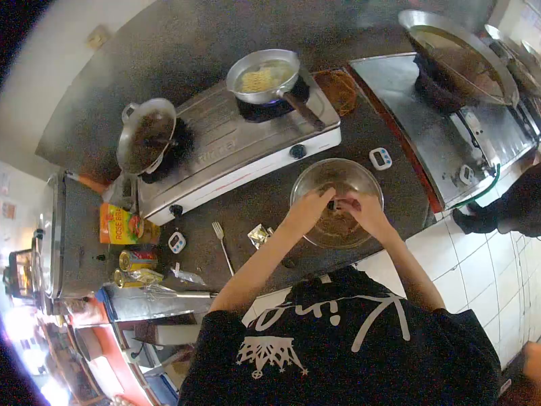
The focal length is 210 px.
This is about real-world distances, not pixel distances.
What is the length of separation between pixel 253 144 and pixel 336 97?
0.336 meters

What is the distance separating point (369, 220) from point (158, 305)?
812 millimetres

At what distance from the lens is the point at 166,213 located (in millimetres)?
638

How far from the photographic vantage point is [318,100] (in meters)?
0.524

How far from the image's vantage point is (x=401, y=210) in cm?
52.1

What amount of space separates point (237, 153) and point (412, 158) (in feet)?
1.797

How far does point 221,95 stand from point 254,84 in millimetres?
156

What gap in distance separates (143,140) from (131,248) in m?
0.370

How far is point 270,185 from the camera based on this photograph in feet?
2.114

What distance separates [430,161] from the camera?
1.695ft

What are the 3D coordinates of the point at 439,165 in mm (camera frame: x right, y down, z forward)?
(550, -127, 504)

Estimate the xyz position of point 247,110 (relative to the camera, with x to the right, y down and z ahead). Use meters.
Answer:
(-0.076, -0.282, 0.588)

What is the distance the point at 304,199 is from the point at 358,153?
0.273 metres

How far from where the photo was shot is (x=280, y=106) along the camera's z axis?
563 millimetres

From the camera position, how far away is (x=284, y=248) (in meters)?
0.411

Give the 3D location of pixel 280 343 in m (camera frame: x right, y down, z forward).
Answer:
(0.007, 0.173, 0.214)

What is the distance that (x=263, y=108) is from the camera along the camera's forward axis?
0.576m

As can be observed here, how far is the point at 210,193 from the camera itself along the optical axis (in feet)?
2.000
